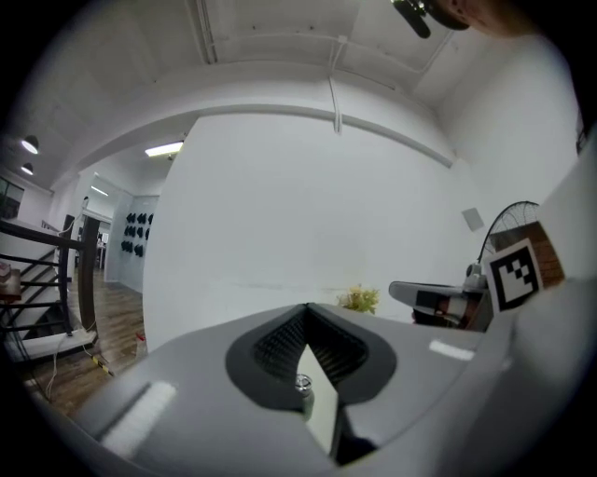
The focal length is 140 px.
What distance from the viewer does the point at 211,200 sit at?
0.623 meters

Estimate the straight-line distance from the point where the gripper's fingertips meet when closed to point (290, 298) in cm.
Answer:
51.2

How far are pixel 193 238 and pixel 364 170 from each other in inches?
38.56

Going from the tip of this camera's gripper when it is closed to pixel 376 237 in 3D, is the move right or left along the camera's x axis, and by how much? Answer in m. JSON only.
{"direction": "right", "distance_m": 0.383}

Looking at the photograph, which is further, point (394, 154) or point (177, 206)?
point (394, 154)

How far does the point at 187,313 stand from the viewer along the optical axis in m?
0.513

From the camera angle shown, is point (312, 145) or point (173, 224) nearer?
point (173, 224)

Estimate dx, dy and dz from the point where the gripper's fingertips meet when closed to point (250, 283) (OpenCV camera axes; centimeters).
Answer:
(-21.7, 14.6, 46.2)

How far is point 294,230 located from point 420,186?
92.7 cm

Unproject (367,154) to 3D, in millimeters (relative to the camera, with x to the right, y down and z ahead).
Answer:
(429, -529, 763)

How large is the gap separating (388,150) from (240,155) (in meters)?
0.972

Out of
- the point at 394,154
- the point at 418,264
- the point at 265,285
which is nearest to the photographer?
the point at 265,285

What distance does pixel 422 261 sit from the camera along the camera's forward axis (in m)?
0.662

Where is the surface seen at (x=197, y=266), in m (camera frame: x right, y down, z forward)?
(-0.470, 0.136, 0.561)

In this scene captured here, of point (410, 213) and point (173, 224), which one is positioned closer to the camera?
point (173, 224)

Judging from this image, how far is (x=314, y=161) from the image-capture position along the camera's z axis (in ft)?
2.331

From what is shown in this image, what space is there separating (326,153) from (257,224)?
0.555 meters

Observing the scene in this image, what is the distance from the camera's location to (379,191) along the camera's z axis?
714 millimetres

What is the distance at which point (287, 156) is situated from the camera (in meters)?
0.703

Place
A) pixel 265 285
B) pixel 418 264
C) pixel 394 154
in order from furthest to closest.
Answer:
pixel 394 154
pixel 418 264
pixel 265 285

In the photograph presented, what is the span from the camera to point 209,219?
0.606 meters

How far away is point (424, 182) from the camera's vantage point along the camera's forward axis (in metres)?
0.782

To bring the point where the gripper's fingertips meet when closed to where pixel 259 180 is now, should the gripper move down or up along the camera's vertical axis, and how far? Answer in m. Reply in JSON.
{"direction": "up", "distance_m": 0.342}

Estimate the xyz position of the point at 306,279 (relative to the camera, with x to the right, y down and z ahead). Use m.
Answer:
(0.032, 0.185, 0.595)

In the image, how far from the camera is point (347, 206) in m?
0.676

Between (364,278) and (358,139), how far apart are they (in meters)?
0.869

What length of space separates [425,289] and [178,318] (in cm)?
88.3
